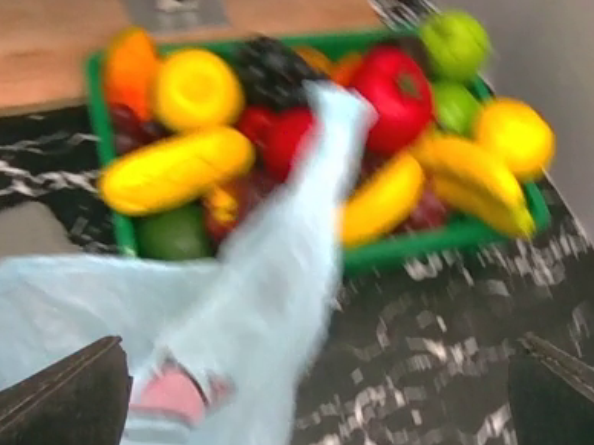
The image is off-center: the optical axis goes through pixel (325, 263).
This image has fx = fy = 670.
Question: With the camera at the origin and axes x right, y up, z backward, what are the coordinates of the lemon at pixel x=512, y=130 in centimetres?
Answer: (15.9, 11.4, -56.7)

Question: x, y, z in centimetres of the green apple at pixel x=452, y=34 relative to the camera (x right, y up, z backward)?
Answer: (11.7, 21.3, -61.3)

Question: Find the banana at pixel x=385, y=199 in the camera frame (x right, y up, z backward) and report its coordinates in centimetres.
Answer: (4.8, 5.2, -54.0)

